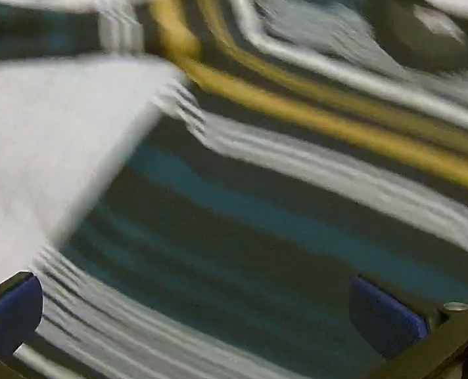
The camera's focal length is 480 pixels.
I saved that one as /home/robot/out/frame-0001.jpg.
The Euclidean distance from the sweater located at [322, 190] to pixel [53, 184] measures 0.215 metres.
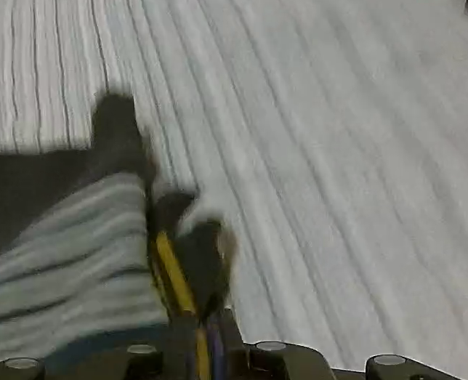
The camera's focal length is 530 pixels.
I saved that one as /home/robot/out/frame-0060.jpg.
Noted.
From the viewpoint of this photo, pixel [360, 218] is 0.249 metres away.
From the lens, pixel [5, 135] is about 0.300 metres away.
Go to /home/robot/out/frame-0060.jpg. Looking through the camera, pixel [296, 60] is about 0.305 metres away.
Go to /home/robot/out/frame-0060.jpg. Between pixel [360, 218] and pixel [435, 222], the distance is 0.036 metres.
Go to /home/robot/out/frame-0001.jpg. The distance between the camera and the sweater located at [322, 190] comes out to 0.384 metres.
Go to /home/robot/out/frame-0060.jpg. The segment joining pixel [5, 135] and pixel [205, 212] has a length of 0.135 metres.
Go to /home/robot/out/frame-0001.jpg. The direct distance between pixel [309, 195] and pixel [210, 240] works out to 0.085 metres.
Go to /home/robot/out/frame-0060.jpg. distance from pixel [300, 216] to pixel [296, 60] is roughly 0.101 metres
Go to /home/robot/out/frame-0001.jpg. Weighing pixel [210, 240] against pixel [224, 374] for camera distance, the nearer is pixel [224, 374].
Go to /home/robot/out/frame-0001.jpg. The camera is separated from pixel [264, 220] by 0.368 metres.
